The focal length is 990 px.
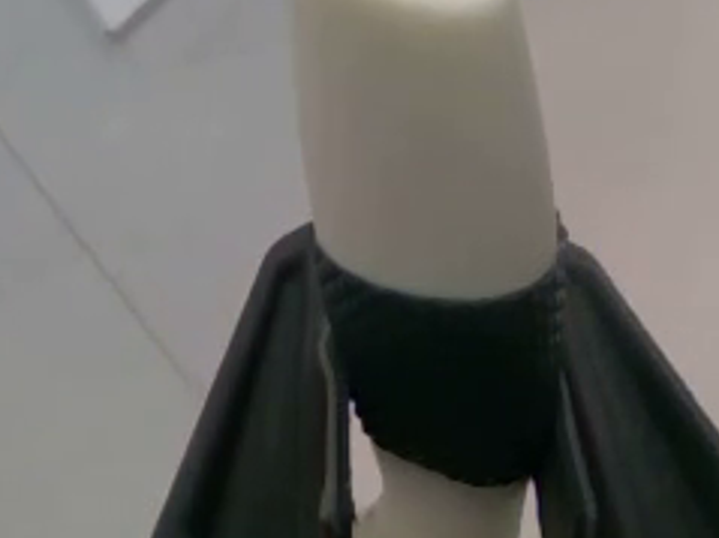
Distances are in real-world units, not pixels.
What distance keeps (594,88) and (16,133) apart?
1.637 feet

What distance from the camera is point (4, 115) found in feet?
1.773

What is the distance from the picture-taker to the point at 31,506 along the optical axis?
1.775 ft

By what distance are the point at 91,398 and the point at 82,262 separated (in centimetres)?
8.0

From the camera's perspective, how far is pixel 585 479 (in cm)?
7.8

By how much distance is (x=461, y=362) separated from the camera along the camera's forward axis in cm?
8.1

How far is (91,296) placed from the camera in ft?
1.921

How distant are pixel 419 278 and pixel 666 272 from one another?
0.596 meters

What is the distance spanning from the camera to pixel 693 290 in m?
0.618

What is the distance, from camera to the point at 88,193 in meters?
0.586

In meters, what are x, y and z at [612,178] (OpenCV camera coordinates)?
(0.189, -0.067, 0.741)

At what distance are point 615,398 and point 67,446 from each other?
1.725 ft

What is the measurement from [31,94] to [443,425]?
0.517m

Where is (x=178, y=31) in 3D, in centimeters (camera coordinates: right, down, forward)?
(-11.8, -15.4, 64.8)

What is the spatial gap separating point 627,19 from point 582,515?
905 millimetres

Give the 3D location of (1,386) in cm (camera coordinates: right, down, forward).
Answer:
(-19.4, 6.4, 53.0)

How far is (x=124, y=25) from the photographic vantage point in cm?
61.0

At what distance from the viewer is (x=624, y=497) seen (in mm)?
73
